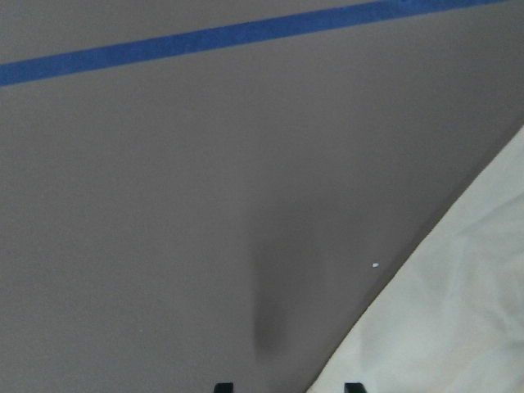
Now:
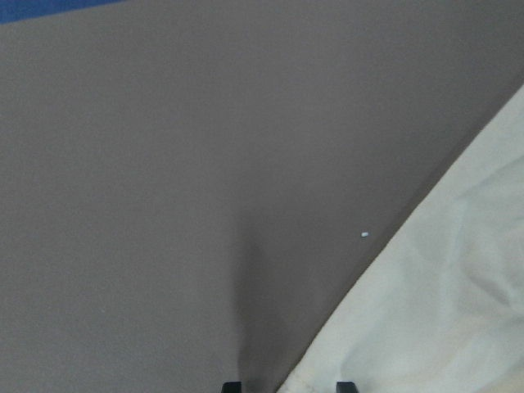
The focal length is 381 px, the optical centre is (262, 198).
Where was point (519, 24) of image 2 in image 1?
[513, 80]
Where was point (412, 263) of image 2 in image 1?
[418, 291]
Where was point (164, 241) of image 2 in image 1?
[197, 268]
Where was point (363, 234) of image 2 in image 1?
[373, 265]
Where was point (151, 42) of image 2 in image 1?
[189, 94]
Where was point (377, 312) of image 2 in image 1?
[387, 335]
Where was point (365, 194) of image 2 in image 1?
[376, 229]
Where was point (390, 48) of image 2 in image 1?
[399, 101]
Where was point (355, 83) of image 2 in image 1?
[368, 130]
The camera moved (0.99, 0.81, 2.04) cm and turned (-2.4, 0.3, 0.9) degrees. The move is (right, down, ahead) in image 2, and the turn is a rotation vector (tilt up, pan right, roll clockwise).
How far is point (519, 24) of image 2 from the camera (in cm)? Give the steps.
Match in image 1: (513, 80)
Lens distortion: small
Corrected for the turn = (513, 80) rotated by (2.4, -0.3, -0.9) degrees = (512, 59)
Shift in y = 59 − 24 = 35 px
Pixels from centre = 59 − 198 = -139 px
Depth = (focal length × move down − pixels from centre × move ahead) / shift = (381 × 0.81 − (-139) × 2.04) / 35 = (308.61 − (-283.56)) / 35 = 592.17 / 35 = 16.9 cm
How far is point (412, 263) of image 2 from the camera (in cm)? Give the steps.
Match in image 1: (418, 291)
Lens distortion: small
Corrected for the turn = (418, 291) rotated by (2.4, -0.3, -0.9) degrees = (416, 272)
Shift in y = 272 − 263 = 9 px, too small to triangulate
Estimated depth ≈ 16.3 cm
